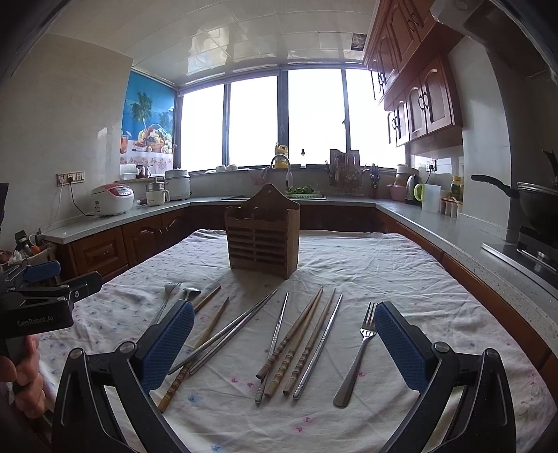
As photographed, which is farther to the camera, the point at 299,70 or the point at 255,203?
the point at 299,70

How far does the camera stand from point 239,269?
0.472m

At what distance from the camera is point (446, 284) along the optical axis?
34.4cm

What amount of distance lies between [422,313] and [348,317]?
0.125 meters

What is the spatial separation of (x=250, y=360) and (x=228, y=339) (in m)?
0.048

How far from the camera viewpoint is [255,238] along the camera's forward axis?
43.6cm

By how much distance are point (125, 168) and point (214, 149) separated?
1.082m

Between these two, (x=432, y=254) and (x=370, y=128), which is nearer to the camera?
(x=432, y=254)

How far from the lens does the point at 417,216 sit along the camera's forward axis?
848 millimetres

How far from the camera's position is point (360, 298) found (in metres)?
0.344

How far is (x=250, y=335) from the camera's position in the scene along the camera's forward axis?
0.261 metres

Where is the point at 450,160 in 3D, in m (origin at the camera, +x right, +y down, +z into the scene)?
(1.163, -0.549, 1.085)

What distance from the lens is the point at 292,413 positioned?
0.486 feet

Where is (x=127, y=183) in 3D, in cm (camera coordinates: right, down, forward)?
(-137.5, -48.9, 148.5)

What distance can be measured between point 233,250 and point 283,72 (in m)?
2.329

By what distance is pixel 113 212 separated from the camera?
1.085m

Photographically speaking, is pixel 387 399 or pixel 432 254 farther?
pixel 432 254

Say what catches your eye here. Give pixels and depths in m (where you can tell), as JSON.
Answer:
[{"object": "wok", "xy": [534, 202]}, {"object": "wooden slatted utensil holder", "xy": [262, 237], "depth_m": 0.428}]
